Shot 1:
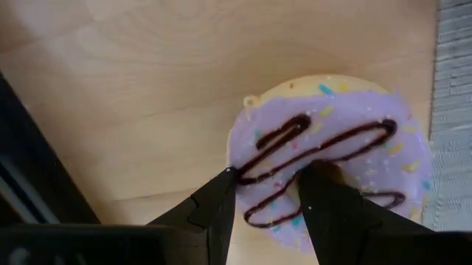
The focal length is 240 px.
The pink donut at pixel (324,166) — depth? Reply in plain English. The pink donut at pixel (324,166) appears at a camera distance of 9.3 cm.
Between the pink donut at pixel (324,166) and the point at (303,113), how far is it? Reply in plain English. A string stretched from the point at (303,113) to the pink donut at pixel (324,166) would measure 2.3 cm.
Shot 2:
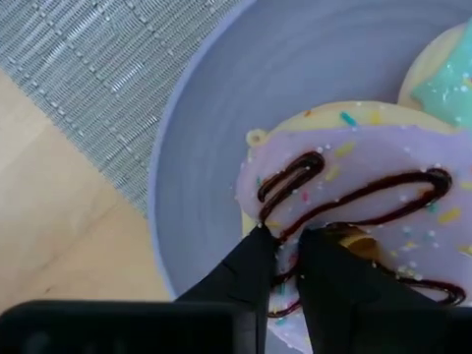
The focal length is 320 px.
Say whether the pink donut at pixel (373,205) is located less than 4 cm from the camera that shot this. No.
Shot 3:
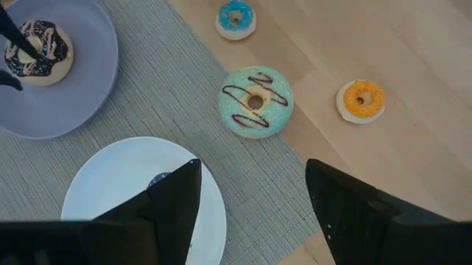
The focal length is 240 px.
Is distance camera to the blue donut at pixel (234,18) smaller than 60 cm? Yes.
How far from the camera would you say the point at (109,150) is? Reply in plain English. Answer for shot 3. From the lens, the point at (109,150) is about 28.2 cm away.
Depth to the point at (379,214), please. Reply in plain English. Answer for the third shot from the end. Relative to the camera, the point at (379,214) sits at a depth of 6.2 cm.
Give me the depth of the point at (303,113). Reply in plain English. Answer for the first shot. The range from the camera to the point at (303,113) is 8.5 cm.
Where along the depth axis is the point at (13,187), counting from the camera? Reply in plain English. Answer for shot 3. From where the picture was taken, the point at (13,187) is about 31.4 cm away.
